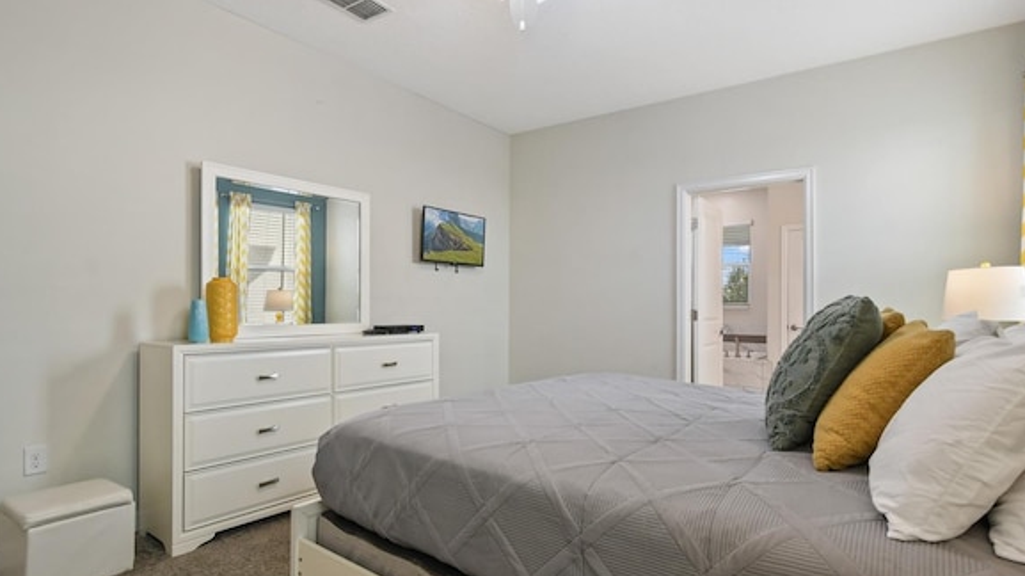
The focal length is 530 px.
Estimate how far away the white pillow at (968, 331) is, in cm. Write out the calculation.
Edge pixels: (940, 325), (997, 335)
True size ≈ 18.3 cm
Size in the image = √((997 - 940)² + (335 - 325)²) = 58 px
Distance from the camera = focal length × true size / size in the image = 530 × 18.3 / 58 = 167.2 cm
